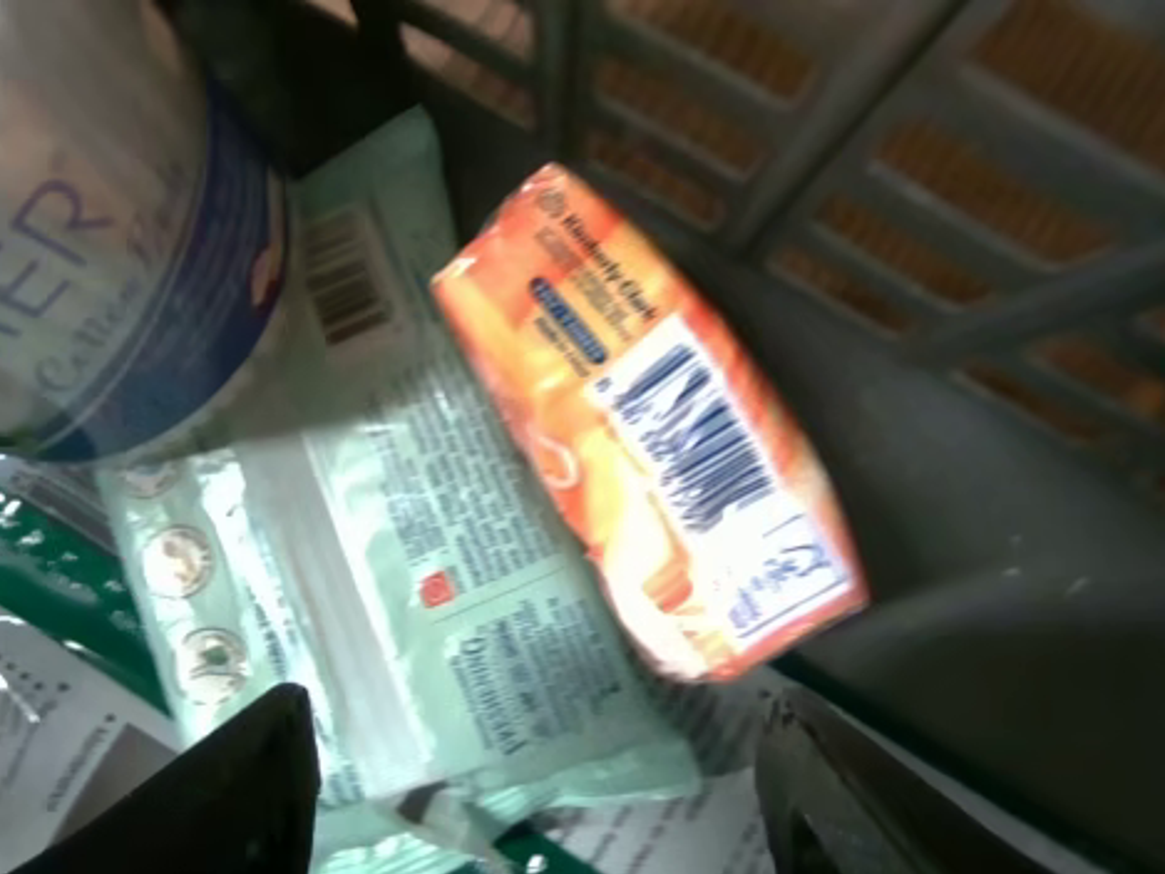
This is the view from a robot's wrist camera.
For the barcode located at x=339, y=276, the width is 0.013 m.
